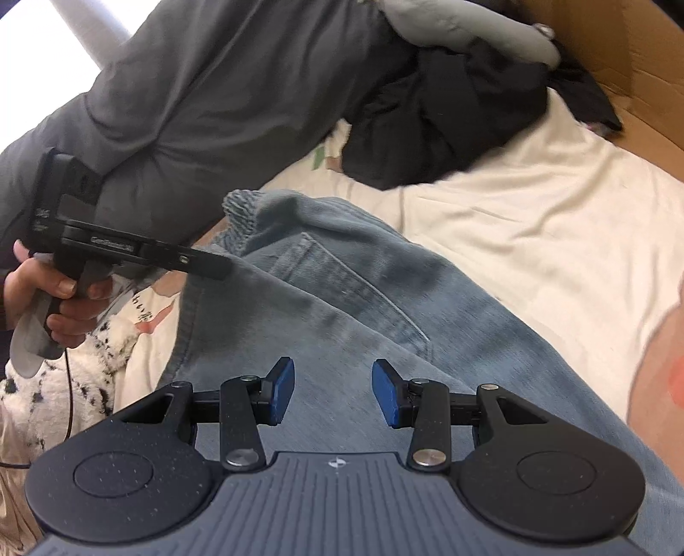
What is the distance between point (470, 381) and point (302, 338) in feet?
0.429

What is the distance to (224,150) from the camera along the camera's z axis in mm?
464

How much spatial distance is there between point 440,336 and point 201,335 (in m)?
0.215

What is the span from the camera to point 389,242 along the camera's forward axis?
236 millimetres

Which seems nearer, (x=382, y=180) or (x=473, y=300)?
(x=473, y=300)

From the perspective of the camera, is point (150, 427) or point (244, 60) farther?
point (244, 60)

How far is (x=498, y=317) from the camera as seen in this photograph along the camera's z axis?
18.9 cm

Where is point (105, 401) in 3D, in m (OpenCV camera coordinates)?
(-0.330, 0.163, 0.337)

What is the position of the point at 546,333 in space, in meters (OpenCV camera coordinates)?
(0.158, 0.035, 0.197)

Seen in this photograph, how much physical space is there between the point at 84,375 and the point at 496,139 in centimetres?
59.9

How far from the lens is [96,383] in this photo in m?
0.340

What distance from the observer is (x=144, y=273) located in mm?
569

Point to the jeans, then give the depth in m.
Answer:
(384, 307), 0.241 m

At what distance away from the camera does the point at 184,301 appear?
27.9 cm

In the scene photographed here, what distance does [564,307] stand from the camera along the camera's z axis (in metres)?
0.196

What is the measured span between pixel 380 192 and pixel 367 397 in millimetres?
227

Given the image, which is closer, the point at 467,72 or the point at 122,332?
the point at 467,72

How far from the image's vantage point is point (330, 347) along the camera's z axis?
0.236 m
